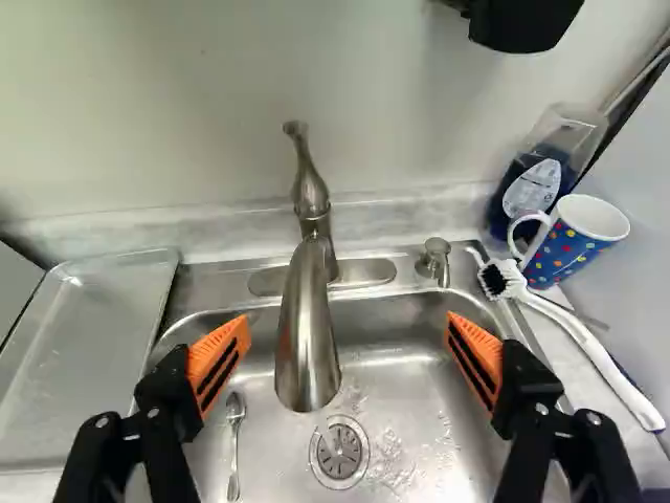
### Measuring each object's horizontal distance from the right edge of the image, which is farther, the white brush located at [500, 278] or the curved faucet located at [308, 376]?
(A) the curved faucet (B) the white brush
A

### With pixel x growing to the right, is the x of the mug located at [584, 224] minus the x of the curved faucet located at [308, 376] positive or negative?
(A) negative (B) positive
B

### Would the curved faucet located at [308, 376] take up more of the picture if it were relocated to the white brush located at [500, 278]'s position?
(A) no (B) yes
A

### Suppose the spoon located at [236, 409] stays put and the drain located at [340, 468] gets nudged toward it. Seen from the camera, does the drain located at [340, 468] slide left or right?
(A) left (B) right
A

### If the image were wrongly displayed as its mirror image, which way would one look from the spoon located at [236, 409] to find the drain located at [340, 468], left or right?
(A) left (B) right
A

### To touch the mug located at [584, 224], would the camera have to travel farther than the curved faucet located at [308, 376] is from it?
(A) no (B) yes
B

